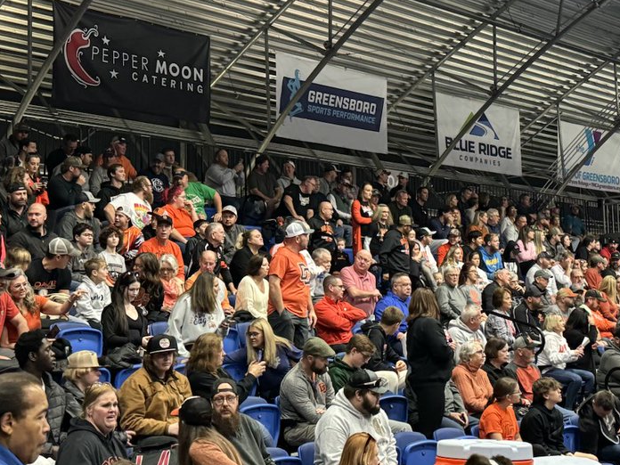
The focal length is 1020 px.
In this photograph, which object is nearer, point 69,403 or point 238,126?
point 69,403

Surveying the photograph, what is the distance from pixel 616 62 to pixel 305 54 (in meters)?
7.20

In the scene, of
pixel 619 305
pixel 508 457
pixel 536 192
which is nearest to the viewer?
pixel 508 457

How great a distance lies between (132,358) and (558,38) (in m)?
13.1

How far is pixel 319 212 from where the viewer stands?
14.6m

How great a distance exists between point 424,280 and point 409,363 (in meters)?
4.74

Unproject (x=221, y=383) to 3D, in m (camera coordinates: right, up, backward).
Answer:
(-0.49, -0.84, -5.80)

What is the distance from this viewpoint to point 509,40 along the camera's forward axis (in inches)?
756

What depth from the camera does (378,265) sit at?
1329 cm

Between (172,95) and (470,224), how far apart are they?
18.3ft

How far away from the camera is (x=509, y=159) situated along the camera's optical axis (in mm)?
18914

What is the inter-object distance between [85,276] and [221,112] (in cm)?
898

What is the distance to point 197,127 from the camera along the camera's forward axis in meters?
17.7

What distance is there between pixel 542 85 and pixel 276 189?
7969 mm

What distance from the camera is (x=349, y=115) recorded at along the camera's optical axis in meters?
16.7

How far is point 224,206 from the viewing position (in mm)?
14416

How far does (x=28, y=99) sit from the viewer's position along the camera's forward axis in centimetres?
1413

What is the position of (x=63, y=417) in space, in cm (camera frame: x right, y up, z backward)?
(-153, -114, -650)

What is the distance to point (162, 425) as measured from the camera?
629 centimetres

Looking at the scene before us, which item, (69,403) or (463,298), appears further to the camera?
(463,298)

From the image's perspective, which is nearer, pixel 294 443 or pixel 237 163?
pixel 294 443

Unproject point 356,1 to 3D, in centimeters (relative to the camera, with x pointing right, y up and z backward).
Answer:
(78, 386, -1688)

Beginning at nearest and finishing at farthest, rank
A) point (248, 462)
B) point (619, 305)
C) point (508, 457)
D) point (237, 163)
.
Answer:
point (508, 457), point (248, 462), point (619, 305), point (237, 163)
